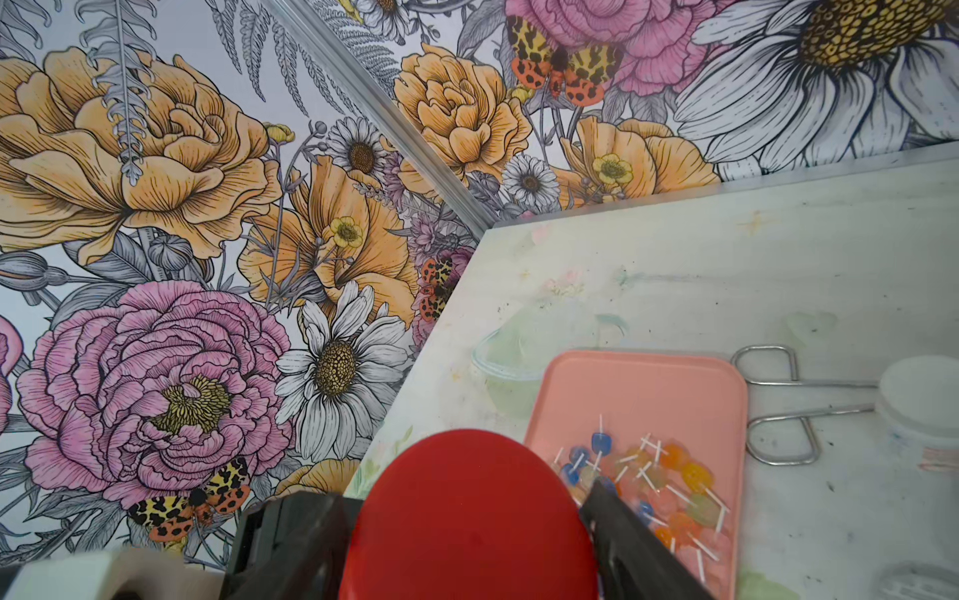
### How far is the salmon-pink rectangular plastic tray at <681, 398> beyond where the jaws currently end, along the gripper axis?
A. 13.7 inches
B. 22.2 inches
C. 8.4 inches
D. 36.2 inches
C. 8.4 inches

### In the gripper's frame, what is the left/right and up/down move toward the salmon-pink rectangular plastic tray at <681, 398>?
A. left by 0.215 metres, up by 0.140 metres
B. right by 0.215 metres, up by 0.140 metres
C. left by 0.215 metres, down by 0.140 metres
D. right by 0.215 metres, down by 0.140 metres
D. right by 0.215 metres, down by 0.140 metres

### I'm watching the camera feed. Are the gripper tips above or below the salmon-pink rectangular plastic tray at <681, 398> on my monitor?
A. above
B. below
B. below

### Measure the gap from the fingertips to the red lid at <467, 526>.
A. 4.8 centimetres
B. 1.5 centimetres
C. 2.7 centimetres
B. 1.5 centimetres

